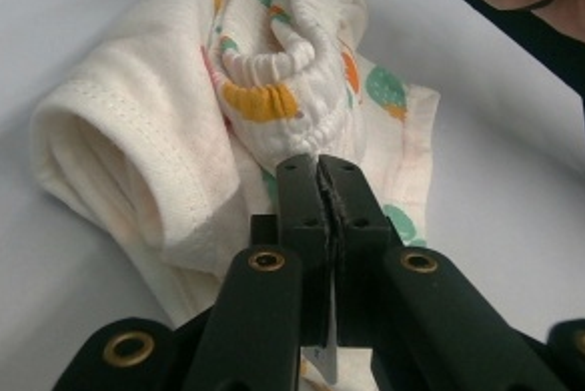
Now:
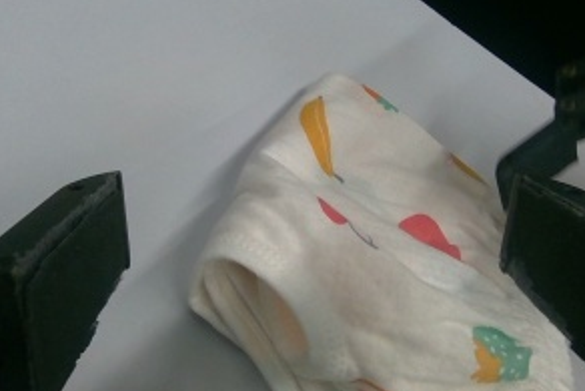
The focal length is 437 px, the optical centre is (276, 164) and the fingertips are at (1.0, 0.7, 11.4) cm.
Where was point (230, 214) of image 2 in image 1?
[84, 62]
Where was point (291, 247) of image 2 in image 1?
[158, 104]
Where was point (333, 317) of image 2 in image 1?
[201, 192]
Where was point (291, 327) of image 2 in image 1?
[149, 204]
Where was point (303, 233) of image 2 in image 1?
[176, 88]
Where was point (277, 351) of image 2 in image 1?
[143, 233]
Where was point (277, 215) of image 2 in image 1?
[145, 64]
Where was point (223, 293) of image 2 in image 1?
[82, 167]
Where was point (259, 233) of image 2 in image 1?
[117, 85]
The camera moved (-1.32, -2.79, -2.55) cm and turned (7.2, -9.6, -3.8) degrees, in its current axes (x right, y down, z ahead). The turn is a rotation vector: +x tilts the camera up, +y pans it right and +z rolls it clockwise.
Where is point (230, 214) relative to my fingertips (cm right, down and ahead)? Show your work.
In image 1: (84, 62)
Lens distortion: small
Without the rotation = (84, 62) rotated by (-7.2, 9.6, 3.8) degrees = (174, 113)
Disparity in y = 113 - 214 = -101 px
Pixels from centre = 113 - 164 = -51 px
Depth = (focal length * move down - pixels from centre * move ahead) / disparity = (437 * (-2.79) - (-51) * (-2.55)) / (-101) = (-1219.23 - 130.05) / (-101) = -1349.28 / (-101) = 13.4 cm
Right of the camera = (x - centre x) * depth / focal length = (230 - 276) * 13.4 / 437 = -1.4 cm
Down from the camera = (y - centre y) * depth / focal length = (214 - 164) * 13.4 / 437 = 1.5 cm
Offset = (right, down, depth) - fingertips = (-1.4, 1.5, 13.4) - (1.0, 0.7, 11.4) = (-2.4, 0.8, 2.0) cm
Between the fingers? no
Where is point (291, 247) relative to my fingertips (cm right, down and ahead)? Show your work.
In image 1: (158, 104)
Lens distortion: small
Without the rotation = (158, 104) rotated by (-7.2, 9.6, 3.8) degrees = (237, 155)
Disparity in y = 155 - 247 = -92 px
Pixels from centre = 155 - 164 = -9 px
Depth = (focal length * move down - pixels from centre * move ahead) / disparity = (437 * (-2.79) - (-9) * (-2.55)) / (-92) = (-1219.23 - 22.95) / (-92) = -1242.18 / (-92) = 13.5 cm
Right of the camera = (x - centre x) * depth / focal length = (291 - 276) * 13.5 / 437 = 0.5 cm
Down from the camera = (y - centre y) * depth / focal length = (247 - 164) * 13.5 / 437 = 2.6 cm
Offset = (right, down, depth) - fingertips = (0.5, 2.6, 13.5) - (1.0, 0.7, 11.4) = (-0.5, 1.9, 2.1) cm
Between the fingers? no
